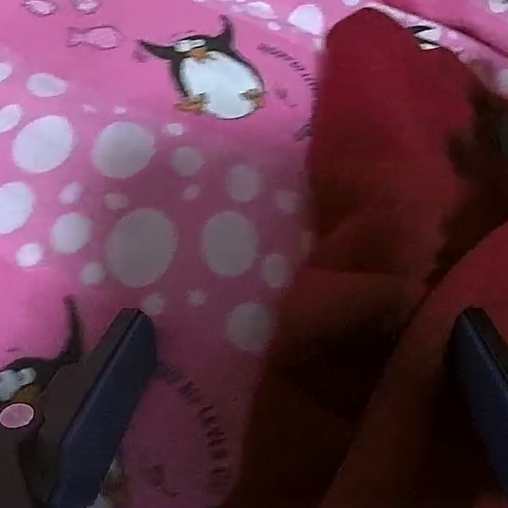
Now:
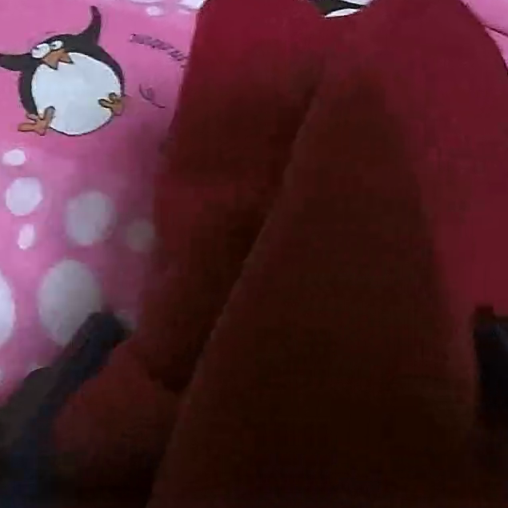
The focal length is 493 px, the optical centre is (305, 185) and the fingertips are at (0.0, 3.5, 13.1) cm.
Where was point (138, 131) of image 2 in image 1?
[277, 122]
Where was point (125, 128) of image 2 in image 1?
[266, 118]
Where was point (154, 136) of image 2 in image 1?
[290, 127]
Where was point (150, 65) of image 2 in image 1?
[279, 70]
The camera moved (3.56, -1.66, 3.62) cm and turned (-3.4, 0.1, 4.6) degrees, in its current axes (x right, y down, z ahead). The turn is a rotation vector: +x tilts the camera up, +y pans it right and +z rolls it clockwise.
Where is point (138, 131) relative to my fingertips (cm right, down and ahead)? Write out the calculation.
Same point in image 1: (277, 122)
Lens distortion: small
Corrected for the turn = (277, 122) rotated by (3.4, -0.1, -4.6) degrees = (270, 95)
Shift in x = 270 - 138 = 132 px
Pixels from centre = 270 - 305 = -35 px
Depth = (focal length * move right - pixels from centre * move ahead) / shift = (493 * 3.56 - (-35) * 3.62) / 132 = (1755.08 - (-126.7)) / 132 = 1881.78 / 132 = 14.3 cm
Right of the camera ≈ -5.1 cm
Down from the camera ≈ -1.6 cm
Offset = (right, down, depth) - fingertips = (-5.1, -1.6, 14.3) - (0.0, 3.5, 13.1) = (-5.1, -5.1, 1.2) cm
Would closing now pinch that exact spot? no
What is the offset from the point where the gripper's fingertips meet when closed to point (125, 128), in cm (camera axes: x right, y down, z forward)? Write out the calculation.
Same point in image 1: (266, 118)
Lens distortion: small
Corrected for the turn = (266, 118) rotated by (3.4, -0.1, -4.6) degrees = (258, 91)
Shift in x = 258 - 125 = 133 px
Pixels from centre = 258 - 305 = -47 px
Depth = (focal length * move right - pixels from centre * move ahead) / shift = (493 * 3.56 - (-47) * 3.62) / 133 = (1755.08 - (-170.14)) / 133 = 1925.22 / 133 = 14.5 cm
Right of the camera ≈ -5.6 cm
Down from the camera ≈ -1.8 cm
Offset = (right, down, depth) - fingertips = (-5.6, -1.8, 14.5) - (0.0, 3.5, 13.1) = (-5.6, -5.3, 1.4) cm
Would closing now pinch that exact spot? no
